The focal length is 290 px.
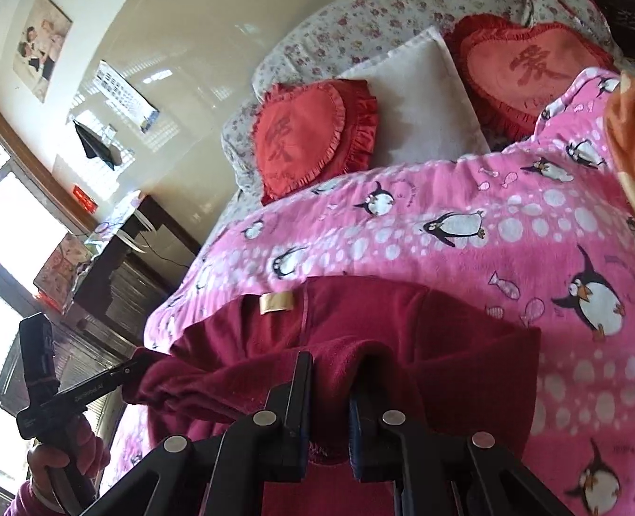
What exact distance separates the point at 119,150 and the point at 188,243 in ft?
2.677

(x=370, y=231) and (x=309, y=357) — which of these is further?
(x=370, y=231)

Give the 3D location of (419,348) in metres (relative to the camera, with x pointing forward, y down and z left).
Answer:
(0.163, 0.054, -0.062)

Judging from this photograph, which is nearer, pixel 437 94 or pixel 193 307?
pixel 193 307

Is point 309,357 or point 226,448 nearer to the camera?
point 226,448

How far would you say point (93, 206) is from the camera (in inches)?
72.21

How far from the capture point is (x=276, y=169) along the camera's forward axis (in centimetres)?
71.2

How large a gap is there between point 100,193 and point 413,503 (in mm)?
2438

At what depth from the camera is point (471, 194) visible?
24.0 centimetres

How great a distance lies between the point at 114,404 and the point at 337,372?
2636 mm

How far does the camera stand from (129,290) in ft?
7.081

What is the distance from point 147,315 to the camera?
2.238 meters

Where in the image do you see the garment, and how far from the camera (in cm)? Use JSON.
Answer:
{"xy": [437, 330], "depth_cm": 16.6}

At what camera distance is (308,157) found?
62.6cm

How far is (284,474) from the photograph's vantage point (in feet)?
0.191

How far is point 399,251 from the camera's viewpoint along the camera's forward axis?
0.228 metres

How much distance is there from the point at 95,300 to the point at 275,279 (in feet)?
4.771

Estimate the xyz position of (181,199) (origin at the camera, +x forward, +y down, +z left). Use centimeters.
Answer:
(163.1, -37.8, 83.3)
